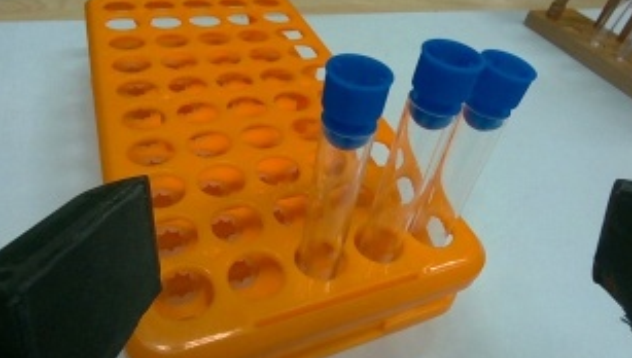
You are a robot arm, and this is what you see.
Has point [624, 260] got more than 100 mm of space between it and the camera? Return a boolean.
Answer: False
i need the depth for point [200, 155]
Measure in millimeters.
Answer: 184
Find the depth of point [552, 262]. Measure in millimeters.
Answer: 227
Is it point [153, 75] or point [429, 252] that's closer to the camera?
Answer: point [429, 252]
